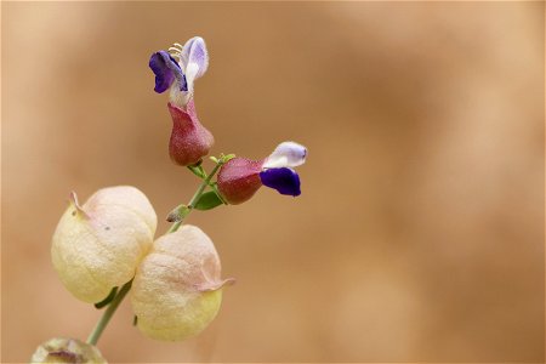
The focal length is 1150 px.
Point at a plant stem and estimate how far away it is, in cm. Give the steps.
Position in the image: (129, 284)
Edges: (87, 342), (221, 163)
Size in the image = √((221 − 87)² + (342 − 163)²) = 224 px
Physical size ≈ 3.1 cm
Distance from the camera = focal length × physical size ÷ size in the image = 1150 × 3.1 ÷ 224 = 15.9 cm
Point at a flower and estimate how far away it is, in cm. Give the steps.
Position in the image: (182, 98)
Edges: (178, 44), (189, 164)
Size in the image = √((189 − 178)² + (164 − 44)²) = 121 px
Physical size ≈ 1.6 cm
Distance from the camera = focal length × physical size ÷ size in the image = 1150 × 1.6 ÷ 121 = 15.2 cm
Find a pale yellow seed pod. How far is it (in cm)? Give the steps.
Position in the image: (178, 285)
Edges: (159, 339), (198, 228)
Size in the image = √((198 − 159)² + (339 − 228)²) = 118 px
Physical size ≈ 1.6 cm
Distance from the camera = focal length × physical size ÷ size in the image = 1150 × 1.6 ÷ 118 = 15.6 cm
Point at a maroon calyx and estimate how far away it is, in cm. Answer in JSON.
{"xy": [188, 136], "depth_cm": 15.6}
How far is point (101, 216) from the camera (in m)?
0.162
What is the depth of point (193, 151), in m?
0.156
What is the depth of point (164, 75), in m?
0.157
